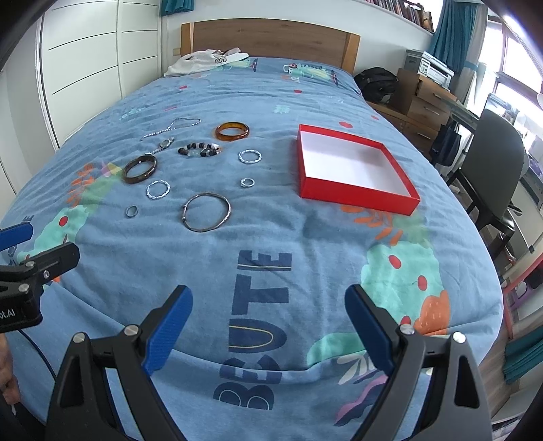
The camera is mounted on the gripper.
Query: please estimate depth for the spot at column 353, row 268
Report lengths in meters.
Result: I'd say 0.234 meters.
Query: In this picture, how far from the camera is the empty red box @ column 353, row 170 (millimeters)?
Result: The empty red box @ column 353, row 170 sits about 375 millimeters away.
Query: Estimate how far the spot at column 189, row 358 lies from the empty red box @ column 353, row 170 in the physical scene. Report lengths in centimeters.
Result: Looks like 40.4 centimeters.
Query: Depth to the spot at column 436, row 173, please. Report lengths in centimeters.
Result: About 46.2 centimeters from the camera.
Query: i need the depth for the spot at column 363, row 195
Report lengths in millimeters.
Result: 282 millimeters or so.
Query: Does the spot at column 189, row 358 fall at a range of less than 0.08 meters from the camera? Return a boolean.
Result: False
